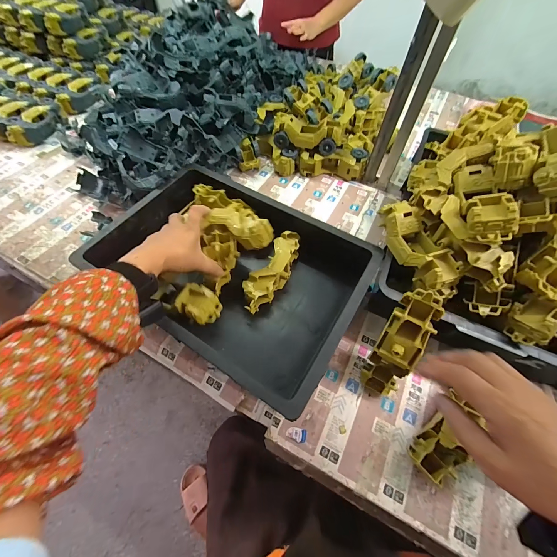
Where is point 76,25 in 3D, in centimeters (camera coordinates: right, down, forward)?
(-66.0, -82.8, 87.4)

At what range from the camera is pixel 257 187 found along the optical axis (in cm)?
68.6

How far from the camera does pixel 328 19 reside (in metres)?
0.966

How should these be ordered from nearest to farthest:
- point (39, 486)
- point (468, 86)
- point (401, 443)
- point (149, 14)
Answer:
point (39, 486)
point (401, 443)
point (149, 14)
point (468, 86)

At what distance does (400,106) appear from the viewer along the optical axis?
1.790 feet

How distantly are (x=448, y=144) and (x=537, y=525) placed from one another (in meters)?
0.547

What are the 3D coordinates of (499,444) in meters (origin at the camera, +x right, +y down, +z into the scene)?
(0.179, 0.134, 0.233)

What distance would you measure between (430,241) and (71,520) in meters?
1.255

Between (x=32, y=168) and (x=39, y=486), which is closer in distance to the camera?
(x=39, y=486)

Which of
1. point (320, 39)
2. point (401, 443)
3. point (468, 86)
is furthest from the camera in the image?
point (468, 86)

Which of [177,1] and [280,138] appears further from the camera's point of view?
[177,1]

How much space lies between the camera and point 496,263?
1.246 ft

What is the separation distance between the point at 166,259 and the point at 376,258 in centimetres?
32.9

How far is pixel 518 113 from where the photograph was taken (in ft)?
1.657

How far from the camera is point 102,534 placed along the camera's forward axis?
865 mm

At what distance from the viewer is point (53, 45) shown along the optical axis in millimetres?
881

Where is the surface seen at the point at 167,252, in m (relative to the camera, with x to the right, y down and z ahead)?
(-0.148, -0.035, 0.364)

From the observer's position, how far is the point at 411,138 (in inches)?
31.08

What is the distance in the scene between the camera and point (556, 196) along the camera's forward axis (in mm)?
372

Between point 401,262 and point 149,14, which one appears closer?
point 401,262

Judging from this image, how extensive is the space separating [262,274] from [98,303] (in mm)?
264

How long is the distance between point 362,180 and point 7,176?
0.910 meters

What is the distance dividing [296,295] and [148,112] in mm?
530
